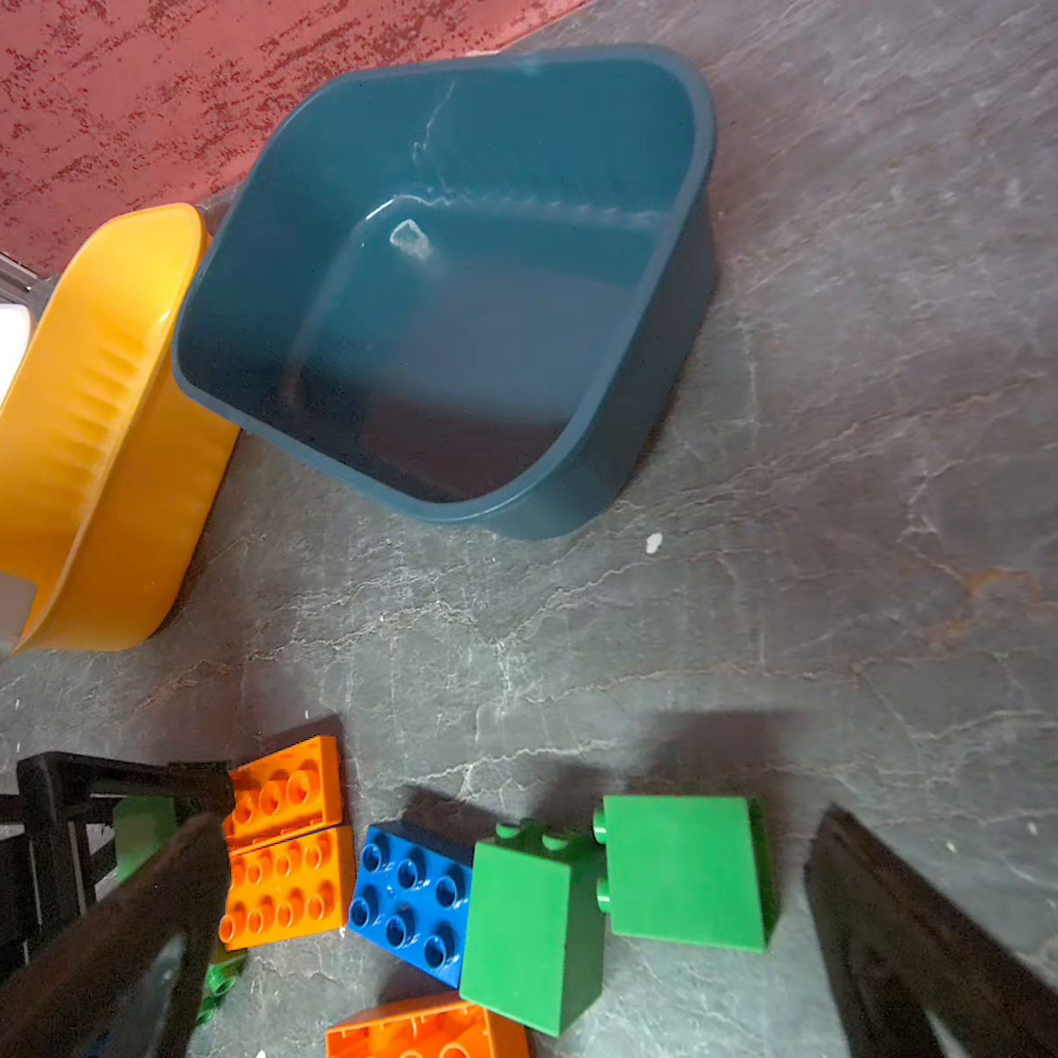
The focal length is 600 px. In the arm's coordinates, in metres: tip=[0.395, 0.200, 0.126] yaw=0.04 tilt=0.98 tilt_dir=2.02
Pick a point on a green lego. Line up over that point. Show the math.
Green lego: at (534, 920)
Where the gripper would land: (660, 821)
Error right in the picture ≈ -0.041 m
Error up in the picture ≈ -0.025 m
Picture right, in the arm's axes = (cos(yaw), sin(yaw)) = (cos(0.04), sin(0.04)) = (0.999, 0.040)
Picture up, in the arm's axes = (-sin(yaw), cos(yaw)) = (-0.040, 0.999)
Move = error right × picture right + error up × picture up = -0.041 × (0.999, 0.040) + (-0.025) × (-0.040, 0.999) = (-0.040, -0.027) m
New position = tip + move = (0.395, 0.200) + (-0.040, -0.027) = (0.355, 0.173) m
Length of the move = √((-0.040)² + (-0.027)²) = 0.048 m
Lined up before moving (within 0.02 m)? 0.048 ≥ 0.02, so no
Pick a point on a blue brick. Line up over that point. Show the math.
Blue brick: at (417, 872)
Where the gripper would land: (660, 821)
Error right in the picture ≈ -0.088 m
Error up in the picture ≈ -0.017 m
Picture right, in the arm's axes = (cos(yaw), sin(yaw)) = (cos(0.04), sin(0.04)) = (0.999, 0.040)
Picture up, in the arm's axes = (-sin(yaw), cos(yaw)) = (-0.040, 0.999)
Move = error right × picture right + error up × picture up = -0.088 × (0.999, 0.040) + (-0.017) × (-0.040, 0.999) = (-0.087, -0.021) m
New position = tip + move = (0.395, 0.200) + (-0.087, -0.021) = (0.308, 0.179) m
Length of the move = √((-0.087)² + (-0.021)²) = 0.089 m
Lined up before moving (within 0.02 m)? 0.089 ≥ 0.02, so no
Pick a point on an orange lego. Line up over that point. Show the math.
Orange lego: at (294, 879)
Where the gripper would land: (660, 821)
Error right in the picture ≈ -0.157 m
Error up in the picture ≈ -0.024 m
Picture right, in the arm's axes = (cos(yaw), sin(yaw)) = (cos(0.04), sin(0.04)) = (0.999, 0.040)
Picture up, in the arm's axes = (-sin(yaw), cos(yaw)) = (-0.040, 0.999)
Move = error right × picture right + error up × picture up = -0.157 × (0.999, 0.040) + (-0.024) × (-0.040, 0.999) = (-0.156, -0.030) m
New position = tip + move = (0.395, 0.200) + (-0.156, -0.030) = (0.239, 0.170) m
Length of the move = √((-0.156)² + (-0.030)²) = 0.159 m
Lined up before moving (within 0.02 m)? 0.159 ≥ 0.02, so no
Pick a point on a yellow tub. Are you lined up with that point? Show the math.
Yellow tub: at (53, 490)
Where the gripper would land: (660, 821)
Error right in the picture ≈ -0.390 m
Error up in the picture ≈ 0.179 m
Picture right, in the arm's axes = (cos(yaw), sin(yaw)) = (cos(0.04), sin(0.04)) = (0.999, 0.040)
Picture up, in the arm's axes = (-sin(yaw), cos(yaw)) = (-0.040, 0.999)
Move = error right × picture right + error up × picture up = -0.390 × (0.999, 0.040) + 0.179 × (-0.040, 0.999) = (-0.397, 0.163) m
New position = tip + move = (0.395, 0.200) + (-0.397, 0.163) = (-0.002, 0.363) m
Length of the move = √((-0.397)² + 0.163²) = 0.429 m
Lined up (within 0.02 m)? 0.429 ≥ 0.02, so no
